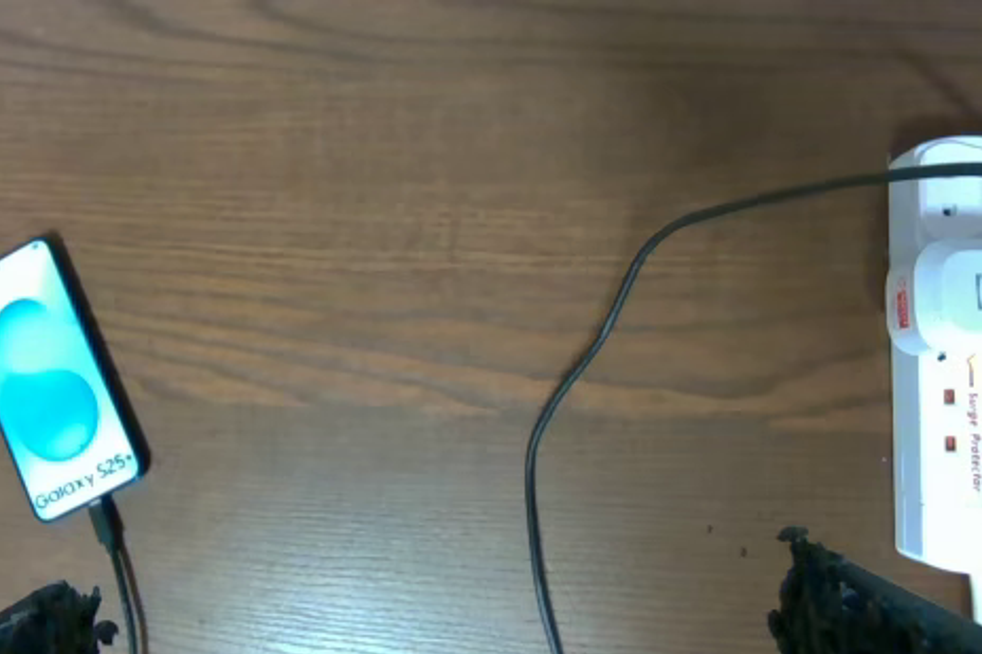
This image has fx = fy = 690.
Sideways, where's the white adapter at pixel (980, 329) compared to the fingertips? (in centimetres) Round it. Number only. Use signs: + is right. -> 24
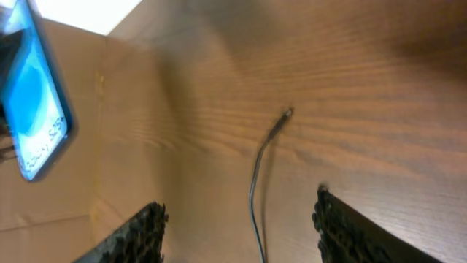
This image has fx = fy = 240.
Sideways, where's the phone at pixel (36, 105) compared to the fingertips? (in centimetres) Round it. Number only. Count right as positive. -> -15
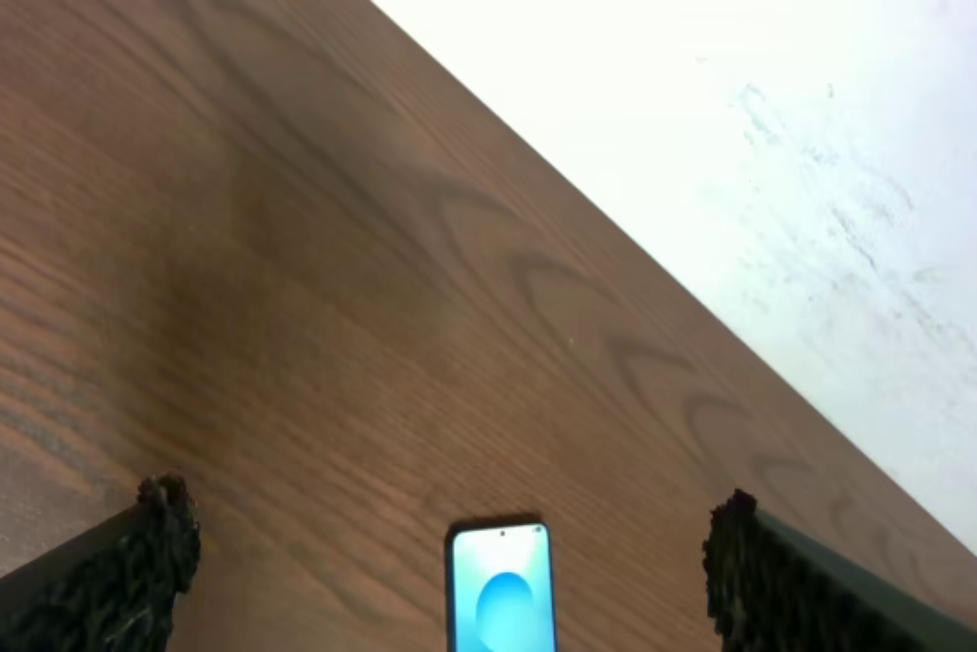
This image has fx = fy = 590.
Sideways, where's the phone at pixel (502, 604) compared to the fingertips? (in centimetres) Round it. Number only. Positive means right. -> 3
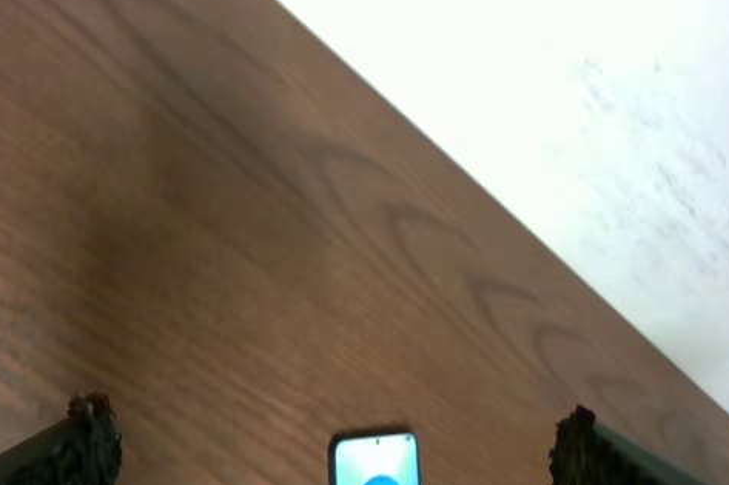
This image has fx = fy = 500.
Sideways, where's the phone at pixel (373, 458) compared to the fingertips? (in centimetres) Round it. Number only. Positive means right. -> 3
